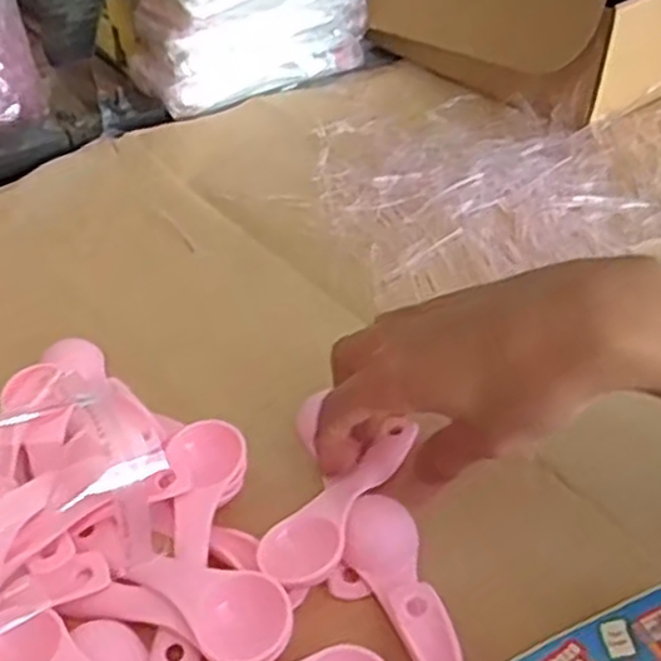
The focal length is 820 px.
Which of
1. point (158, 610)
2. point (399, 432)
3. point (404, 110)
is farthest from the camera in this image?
point (404, 110)

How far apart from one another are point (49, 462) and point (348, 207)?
0.879ft

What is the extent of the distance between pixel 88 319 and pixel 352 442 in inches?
7.38

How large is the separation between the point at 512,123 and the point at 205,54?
25.4cm

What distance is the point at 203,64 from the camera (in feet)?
2.174

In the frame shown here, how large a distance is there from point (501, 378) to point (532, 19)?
0.433 m

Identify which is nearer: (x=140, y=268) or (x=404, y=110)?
(x=140, y=268)

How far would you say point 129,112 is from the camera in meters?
0.657

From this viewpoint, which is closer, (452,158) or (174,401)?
(174,401)

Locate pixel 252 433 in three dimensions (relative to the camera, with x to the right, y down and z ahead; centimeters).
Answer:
(-4.0, 5.2, 41.0)

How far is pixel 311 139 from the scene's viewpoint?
0.635m

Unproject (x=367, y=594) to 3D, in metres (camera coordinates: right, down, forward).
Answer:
(0.015, 0.109, 0.344)

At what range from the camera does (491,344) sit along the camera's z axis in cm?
29.4

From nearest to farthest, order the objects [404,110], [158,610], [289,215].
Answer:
1. [158,610]
2. [289,215]
3. [404,110]

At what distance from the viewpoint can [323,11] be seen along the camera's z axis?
0.712 m

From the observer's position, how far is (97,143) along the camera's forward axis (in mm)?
618

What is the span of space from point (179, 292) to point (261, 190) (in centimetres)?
11.3

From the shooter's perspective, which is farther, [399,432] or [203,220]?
[203,220]

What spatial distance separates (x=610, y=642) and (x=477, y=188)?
1.039 feet

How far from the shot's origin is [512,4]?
641mm

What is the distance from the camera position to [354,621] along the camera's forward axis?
0.334 metres

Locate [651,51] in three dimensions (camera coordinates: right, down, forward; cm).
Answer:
(26.6, -23.1, 68.2)

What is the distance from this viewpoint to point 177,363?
456mm
